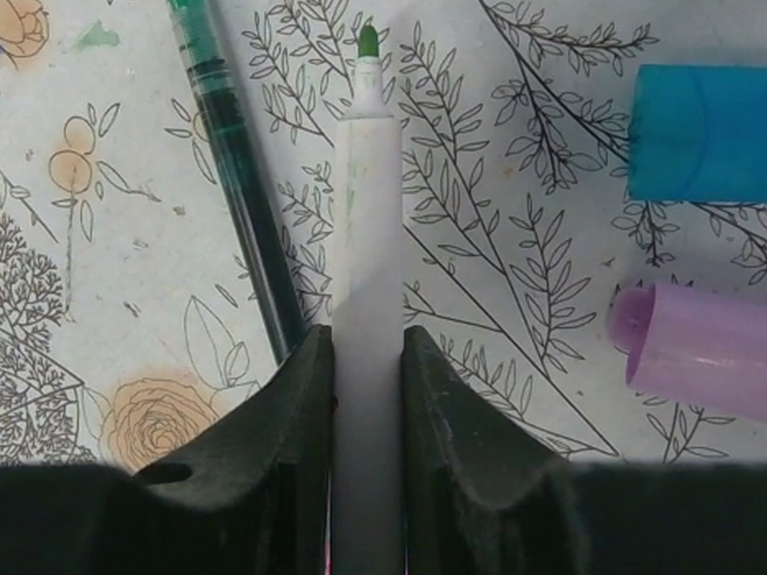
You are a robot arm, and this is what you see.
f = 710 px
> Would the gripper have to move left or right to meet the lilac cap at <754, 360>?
Right
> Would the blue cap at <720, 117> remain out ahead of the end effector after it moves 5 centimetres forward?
No
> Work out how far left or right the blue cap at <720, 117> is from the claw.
Right 6.6 centimetres
